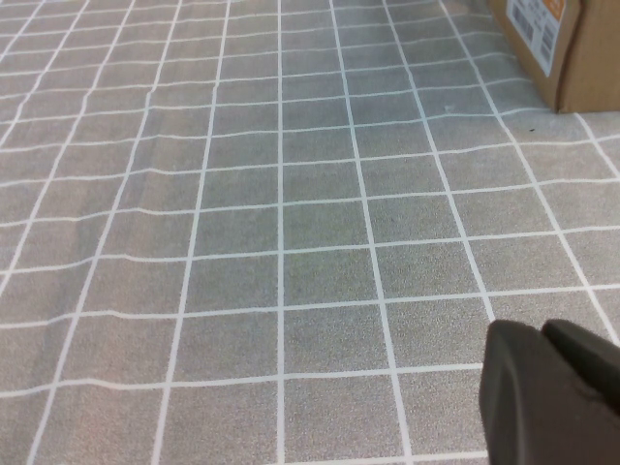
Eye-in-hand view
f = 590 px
Operator: The spot at (201, 26) further away than the box at (547, 49)? Write 1 for yes and 0 for no.
Robot: 1
Operator: Depth of the spot at (109, 199) from the viewer (cm)? Just the number.
Robot: 35.1
Operator: For this image, determine the depth of the spot at (565, 272). Answer in cm. Just the number.
Robot: 28.5
Operator: Distance of the spot at (243, 417) from the lens (cm)? Just the number.
Robot: 24.0
Operator: How far away does the spot at (111, 109) sit from the point where this was shot (cm)? Just the number.
Robot: 42.7
Operator: So how far away from us is the spot at (484, 198) in this picture (cm)? Just the number.
Robot: 32.9
Operator: Tell me how far into the scene the spot at (302, 407) sits, measured from the camera. Answer in cm. Just the number.
Robot: 24.1
